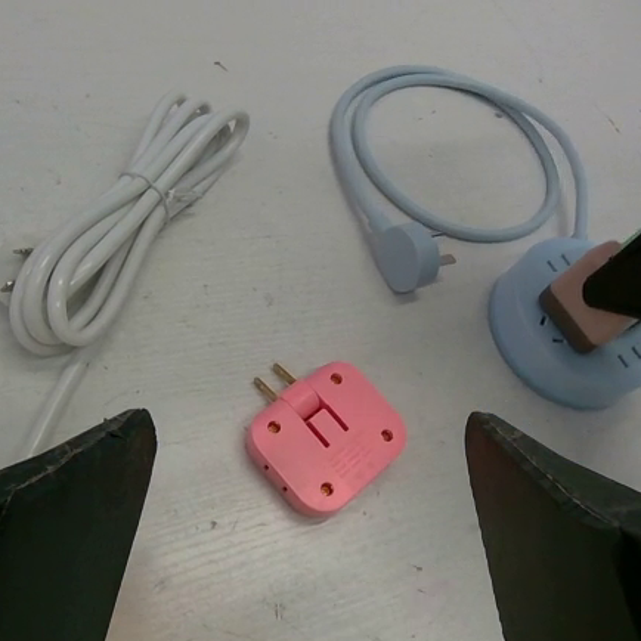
- lens-to-pink adapter @ (328, 434) distance: 26.5 centimeters.
- the pink adapter @ (328, 434) measured width: 6.7 centimeters.
